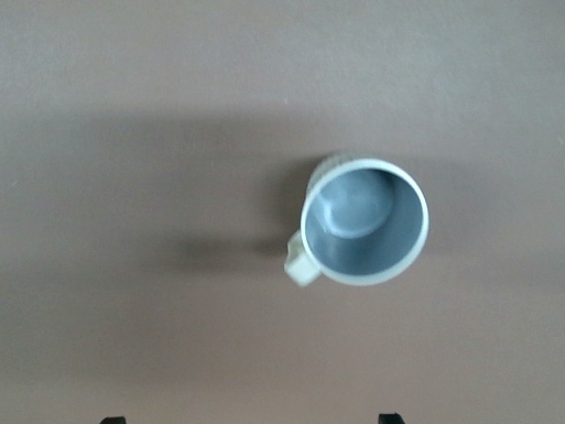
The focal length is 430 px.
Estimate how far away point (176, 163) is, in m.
0.366
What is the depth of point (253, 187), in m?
0.369
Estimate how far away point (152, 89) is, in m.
0.346
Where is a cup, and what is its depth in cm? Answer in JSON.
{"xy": [364, 230], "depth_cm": 36.5}
